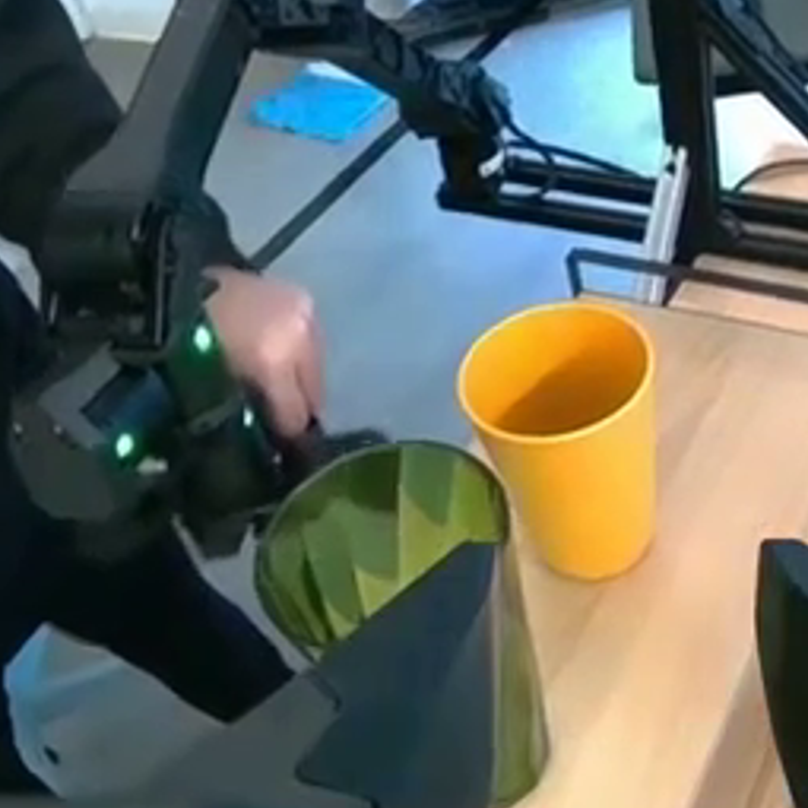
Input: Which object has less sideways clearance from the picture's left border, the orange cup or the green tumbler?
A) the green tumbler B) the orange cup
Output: A
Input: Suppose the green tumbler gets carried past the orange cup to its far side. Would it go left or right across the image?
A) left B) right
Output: B
